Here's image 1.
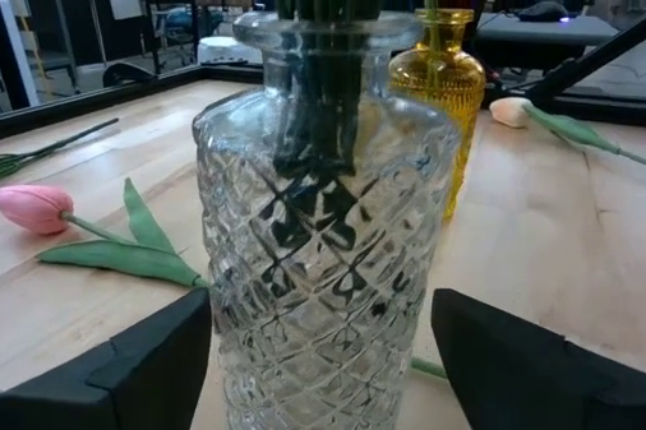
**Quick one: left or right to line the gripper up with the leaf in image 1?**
left

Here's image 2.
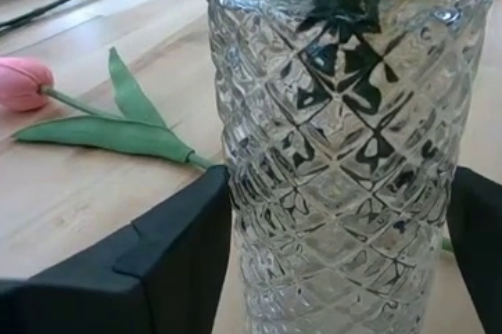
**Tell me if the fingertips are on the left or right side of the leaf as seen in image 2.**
right

